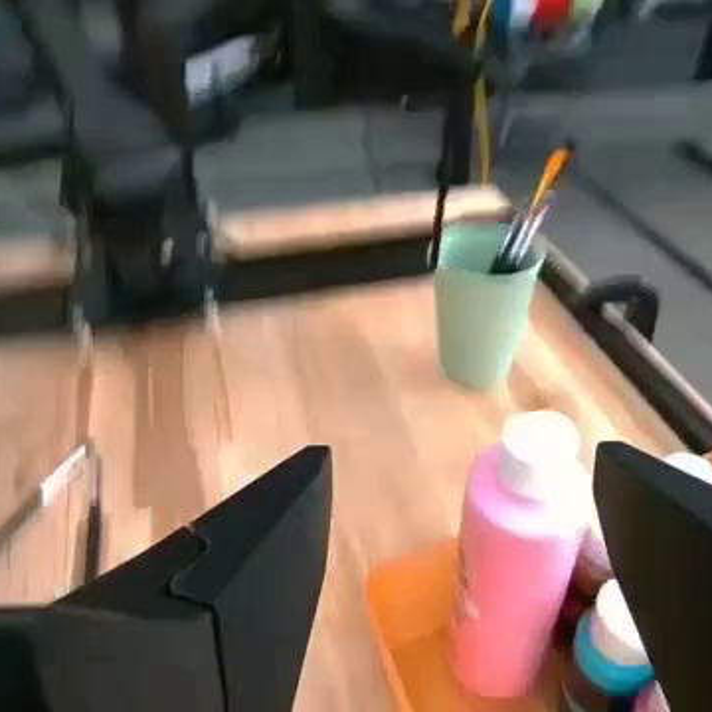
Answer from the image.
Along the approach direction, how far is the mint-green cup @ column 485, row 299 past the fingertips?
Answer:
33.2 cm
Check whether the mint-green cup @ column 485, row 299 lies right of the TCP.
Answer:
Yes
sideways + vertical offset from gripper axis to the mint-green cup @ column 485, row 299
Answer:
Right 3.8 cm and down 6.3 cm
